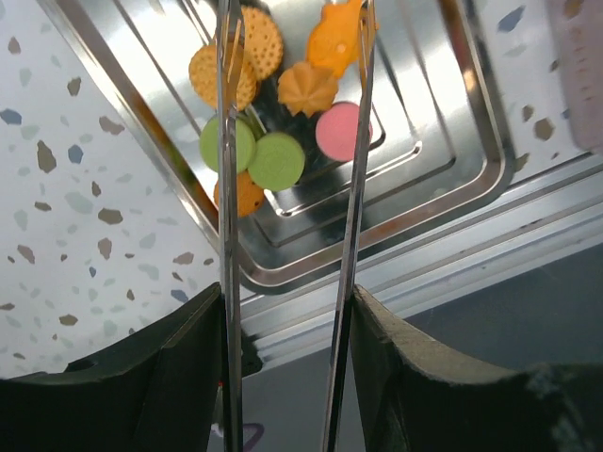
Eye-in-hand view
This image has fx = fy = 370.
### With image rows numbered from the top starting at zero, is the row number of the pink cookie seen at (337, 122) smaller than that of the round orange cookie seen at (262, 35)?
No

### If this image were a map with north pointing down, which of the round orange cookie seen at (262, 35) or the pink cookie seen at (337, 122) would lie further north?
The pink cookie

